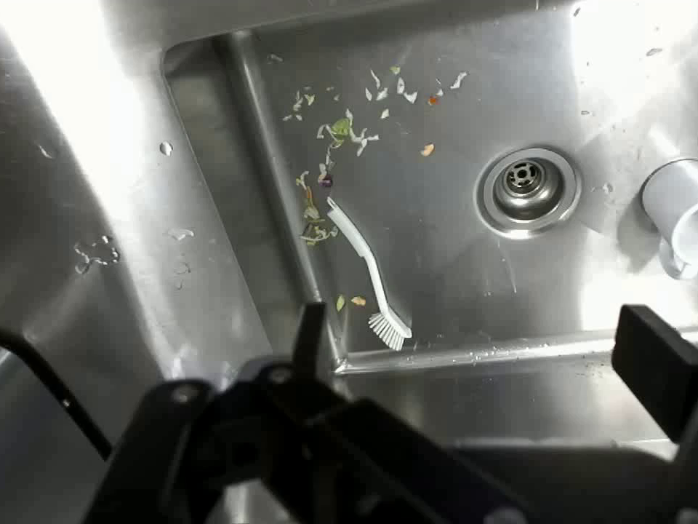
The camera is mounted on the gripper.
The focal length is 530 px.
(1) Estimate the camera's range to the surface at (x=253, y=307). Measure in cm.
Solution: The surface at (x=253, y=307) is at a depth of 59.7 centimeters.
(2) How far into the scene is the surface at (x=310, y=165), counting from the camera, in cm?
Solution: The camera is separated from the surface at (x=310, y=165) by 65.2 centimeters.
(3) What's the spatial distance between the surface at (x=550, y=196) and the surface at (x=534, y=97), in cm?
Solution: distance from the surface at (x=550, y=196) to the surface at (x=534, y=97) is roughly 12.5 centimeters
